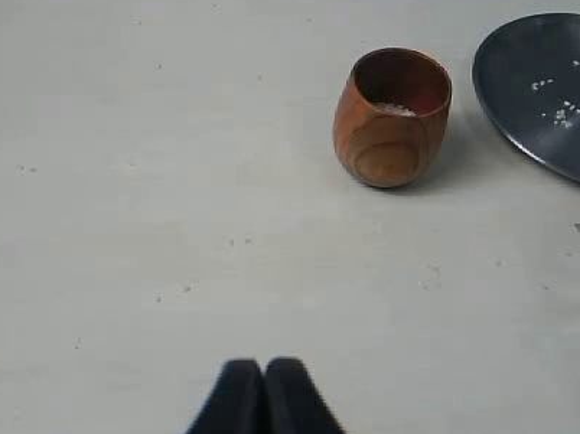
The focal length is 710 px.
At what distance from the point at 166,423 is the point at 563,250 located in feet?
0.944

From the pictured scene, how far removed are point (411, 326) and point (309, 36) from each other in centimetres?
27.7

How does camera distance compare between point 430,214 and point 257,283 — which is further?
point 430,214

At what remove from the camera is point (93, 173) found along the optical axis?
0.491 metres

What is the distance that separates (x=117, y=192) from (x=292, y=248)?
12.6 centimetres

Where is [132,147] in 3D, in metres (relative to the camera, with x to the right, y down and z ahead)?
(-0.114, -0.050, 0.509)

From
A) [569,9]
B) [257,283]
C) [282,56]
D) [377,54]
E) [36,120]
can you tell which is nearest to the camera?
[257,283]

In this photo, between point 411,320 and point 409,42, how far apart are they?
26.8 cm

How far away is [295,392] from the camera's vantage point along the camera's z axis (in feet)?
0.333

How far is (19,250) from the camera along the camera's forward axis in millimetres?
447

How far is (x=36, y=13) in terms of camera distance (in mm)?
585

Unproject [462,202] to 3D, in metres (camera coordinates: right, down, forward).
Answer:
(0.121, -0.010, 0.509)

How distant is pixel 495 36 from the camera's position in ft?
1.966

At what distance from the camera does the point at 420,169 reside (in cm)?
48.6

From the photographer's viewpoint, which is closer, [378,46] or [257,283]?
[257,283]

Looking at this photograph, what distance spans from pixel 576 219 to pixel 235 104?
25.9cm

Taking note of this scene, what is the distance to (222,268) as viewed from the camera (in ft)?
1.491

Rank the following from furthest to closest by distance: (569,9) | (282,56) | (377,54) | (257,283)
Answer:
(569,9), (282,56), (377,54), (257,283)

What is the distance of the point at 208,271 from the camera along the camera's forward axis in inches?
17.82

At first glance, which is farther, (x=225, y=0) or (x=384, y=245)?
(x=225, y=0)

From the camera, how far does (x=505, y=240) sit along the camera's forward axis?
19.40 inches

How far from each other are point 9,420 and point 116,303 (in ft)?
0.292

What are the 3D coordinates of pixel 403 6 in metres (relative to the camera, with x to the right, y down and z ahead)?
(0.100, -0.186, 0.638)
